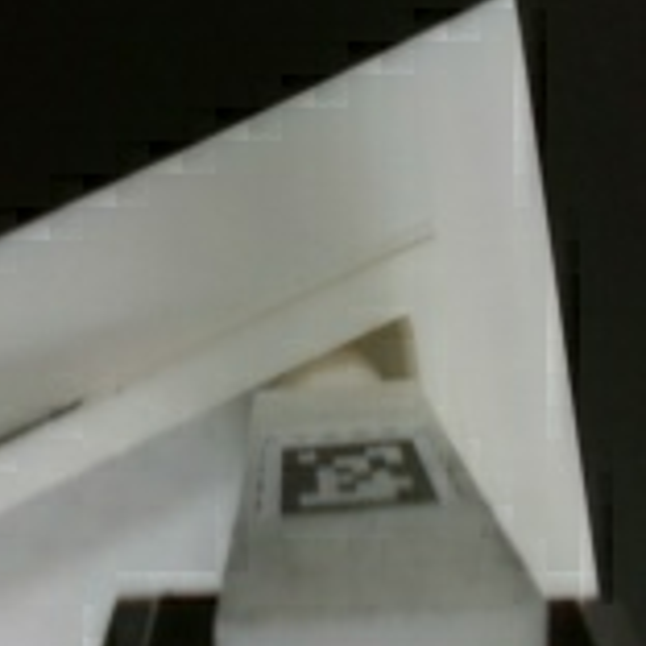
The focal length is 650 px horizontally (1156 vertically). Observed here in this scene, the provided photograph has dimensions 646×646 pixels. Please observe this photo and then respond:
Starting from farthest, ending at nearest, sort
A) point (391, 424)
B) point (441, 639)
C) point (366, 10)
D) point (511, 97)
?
point (366, 10), point (511, 97), point (391, 424), point (441, 639)

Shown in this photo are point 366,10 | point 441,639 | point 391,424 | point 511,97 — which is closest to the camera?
point 441,639

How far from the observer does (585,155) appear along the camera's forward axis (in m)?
0.147

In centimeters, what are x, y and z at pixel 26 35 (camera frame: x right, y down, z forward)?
(-6.7, -3.7, 14.7)

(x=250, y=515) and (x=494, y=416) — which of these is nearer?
(x=250, y=515)

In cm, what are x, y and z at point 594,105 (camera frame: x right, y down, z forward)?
(6.0, -2.7, 14.6)

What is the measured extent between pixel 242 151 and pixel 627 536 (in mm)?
103

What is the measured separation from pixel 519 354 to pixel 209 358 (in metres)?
0.058

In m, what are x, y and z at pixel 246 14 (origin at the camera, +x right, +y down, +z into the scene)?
(-0.017, -0.039, 0.146)

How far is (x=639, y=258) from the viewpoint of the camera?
0.487 feet

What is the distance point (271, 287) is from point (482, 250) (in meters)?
0.039

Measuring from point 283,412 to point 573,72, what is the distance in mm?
85

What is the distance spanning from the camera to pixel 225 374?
0.409 feet

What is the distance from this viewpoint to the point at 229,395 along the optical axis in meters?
0.125

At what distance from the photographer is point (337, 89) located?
119 millimetres

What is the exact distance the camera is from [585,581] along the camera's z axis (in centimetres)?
12.5

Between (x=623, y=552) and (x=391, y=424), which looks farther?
(x=623, y=552)

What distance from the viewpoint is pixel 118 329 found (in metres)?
0.124

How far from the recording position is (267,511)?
7.6 cm

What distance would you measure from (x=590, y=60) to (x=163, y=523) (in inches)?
4.48

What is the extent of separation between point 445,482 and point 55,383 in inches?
3.14

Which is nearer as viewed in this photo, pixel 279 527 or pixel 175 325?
pixel 279 527

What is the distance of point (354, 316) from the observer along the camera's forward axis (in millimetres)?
122
